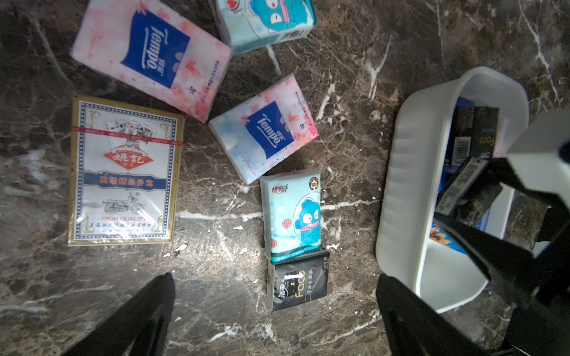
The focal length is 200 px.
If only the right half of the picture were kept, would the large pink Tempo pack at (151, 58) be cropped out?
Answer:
yes
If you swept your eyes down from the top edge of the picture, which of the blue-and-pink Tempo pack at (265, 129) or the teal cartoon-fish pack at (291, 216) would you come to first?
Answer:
the blue-and-pink Tempo pack
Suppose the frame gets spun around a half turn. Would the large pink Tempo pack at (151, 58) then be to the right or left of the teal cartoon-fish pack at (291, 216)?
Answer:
right
